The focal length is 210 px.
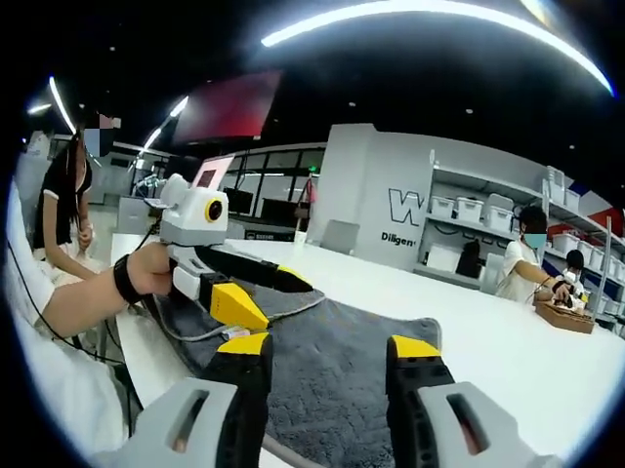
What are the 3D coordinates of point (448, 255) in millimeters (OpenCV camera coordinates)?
(1426, 139, 2056)

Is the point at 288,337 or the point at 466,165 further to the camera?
the point at 466,165

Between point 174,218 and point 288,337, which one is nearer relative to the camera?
point 174,218

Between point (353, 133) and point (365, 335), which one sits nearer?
point (365, 335)

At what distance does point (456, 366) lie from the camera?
22.6cm

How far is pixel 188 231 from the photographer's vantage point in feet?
0.59

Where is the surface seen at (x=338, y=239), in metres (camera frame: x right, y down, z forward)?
(0.191, -0.058, 2.712)

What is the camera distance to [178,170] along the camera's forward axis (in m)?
2.12

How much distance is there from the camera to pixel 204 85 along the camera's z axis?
701 millimetres

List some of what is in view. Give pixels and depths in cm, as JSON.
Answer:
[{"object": "towel", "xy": [342, 361], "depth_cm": 22.4}]

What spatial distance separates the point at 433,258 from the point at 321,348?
2229mm

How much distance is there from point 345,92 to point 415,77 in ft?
3.19

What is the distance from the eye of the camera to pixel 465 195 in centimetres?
218.9

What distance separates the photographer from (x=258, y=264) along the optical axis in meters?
0.23

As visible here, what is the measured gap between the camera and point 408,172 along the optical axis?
264.3 centimetres

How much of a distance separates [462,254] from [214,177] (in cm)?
248.9

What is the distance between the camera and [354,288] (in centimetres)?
57.8

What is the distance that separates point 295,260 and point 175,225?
61.1cm
